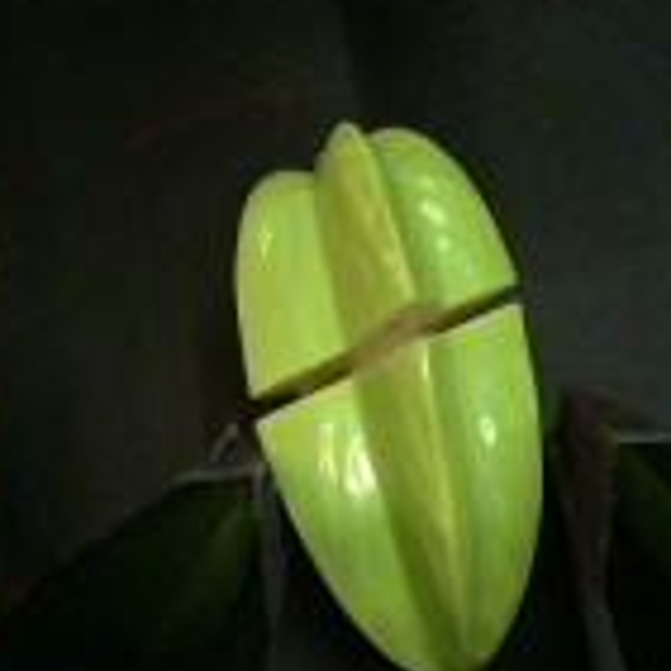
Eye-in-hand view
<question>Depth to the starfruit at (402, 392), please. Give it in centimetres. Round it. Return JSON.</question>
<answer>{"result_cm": 11}</answer>
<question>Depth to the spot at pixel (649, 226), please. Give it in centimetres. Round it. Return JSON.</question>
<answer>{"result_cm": 16}</answer>
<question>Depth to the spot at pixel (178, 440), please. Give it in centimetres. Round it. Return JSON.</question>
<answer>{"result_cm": 15}</answer>
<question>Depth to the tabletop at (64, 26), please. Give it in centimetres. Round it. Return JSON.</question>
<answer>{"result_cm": 18}</answer>
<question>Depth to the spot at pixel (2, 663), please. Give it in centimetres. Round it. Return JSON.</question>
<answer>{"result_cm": 8}</answer>
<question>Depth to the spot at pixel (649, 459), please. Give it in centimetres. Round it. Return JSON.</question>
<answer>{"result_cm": 11}</answer>
